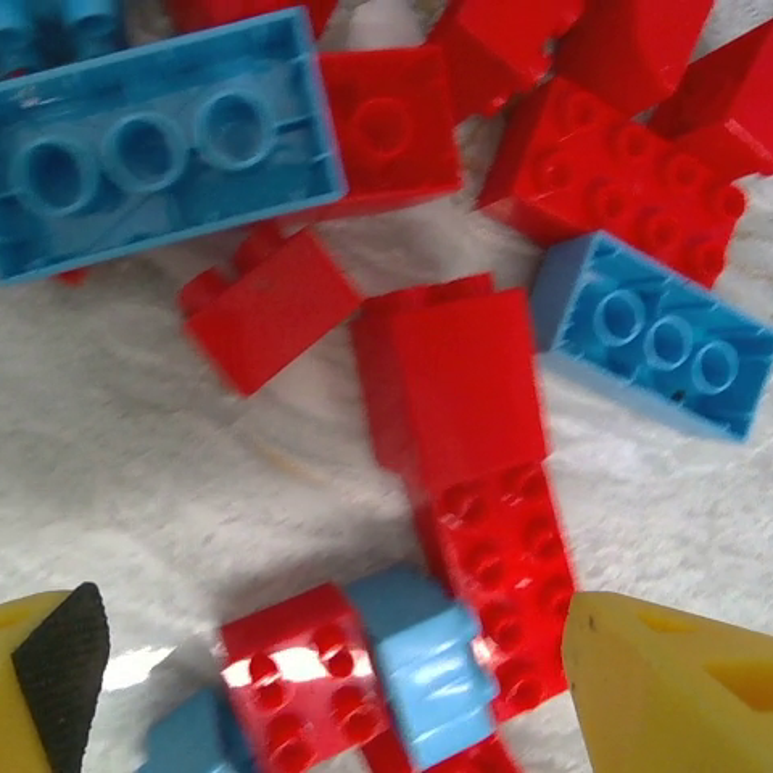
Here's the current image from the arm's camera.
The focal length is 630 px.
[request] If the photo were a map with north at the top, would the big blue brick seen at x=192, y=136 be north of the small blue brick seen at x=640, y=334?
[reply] yes
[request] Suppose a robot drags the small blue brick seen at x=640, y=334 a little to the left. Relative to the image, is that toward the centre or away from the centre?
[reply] toward the centre
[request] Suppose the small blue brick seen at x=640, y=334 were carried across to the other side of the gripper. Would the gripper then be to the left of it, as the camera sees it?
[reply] no
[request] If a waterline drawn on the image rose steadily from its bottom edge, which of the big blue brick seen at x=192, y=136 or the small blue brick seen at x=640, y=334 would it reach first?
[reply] the small blue brick
